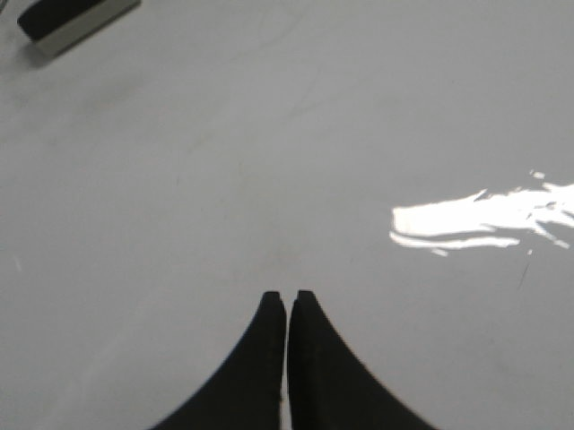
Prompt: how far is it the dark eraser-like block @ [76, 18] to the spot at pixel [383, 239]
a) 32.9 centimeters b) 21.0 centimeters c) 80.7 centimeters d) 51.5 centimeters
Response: a

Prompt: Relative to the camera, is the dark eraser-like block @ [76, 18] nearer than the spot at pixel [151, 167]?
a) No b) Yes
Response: a

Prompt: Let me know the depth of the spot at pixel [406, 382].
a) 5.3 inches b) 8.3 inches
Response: b

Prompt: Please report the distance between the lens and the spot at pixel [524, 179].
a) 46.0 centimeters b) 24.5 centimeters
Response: b

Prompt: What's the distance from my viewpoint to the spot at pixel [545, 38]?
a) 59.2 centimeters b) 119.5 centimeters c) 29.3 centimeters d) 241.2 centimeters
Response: c

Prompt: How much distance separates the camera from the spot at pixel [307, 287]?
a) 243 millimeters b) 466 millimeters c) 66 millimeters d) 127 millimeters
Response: a

